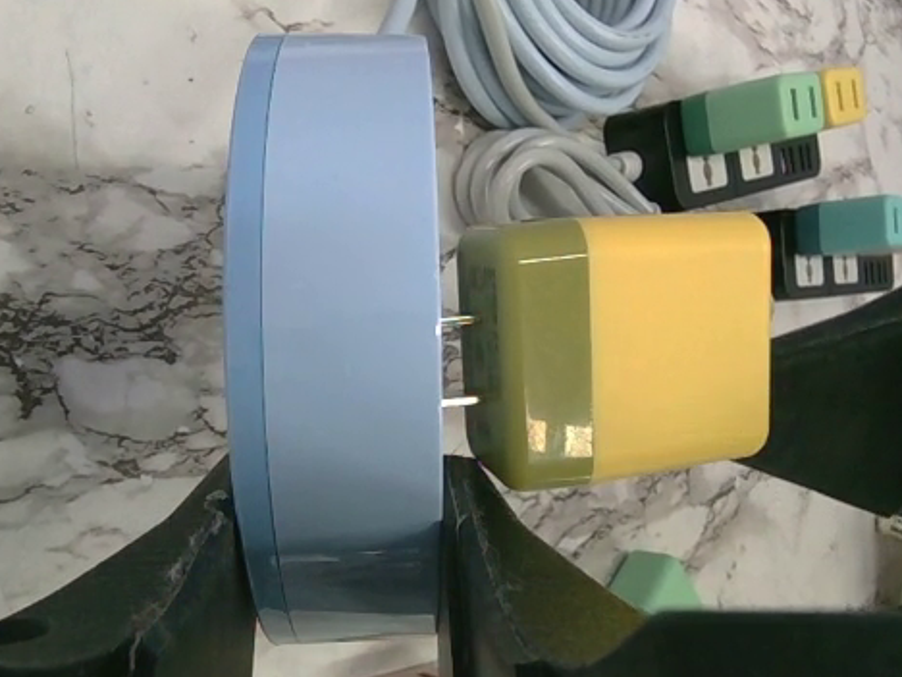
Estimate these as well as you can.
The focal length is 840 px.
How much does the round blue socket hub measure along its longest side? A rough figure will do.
9 centimetres

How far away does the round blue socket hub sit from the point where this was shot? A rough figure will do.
11 centimetres

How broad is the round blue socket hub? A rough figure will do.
3 centimetres

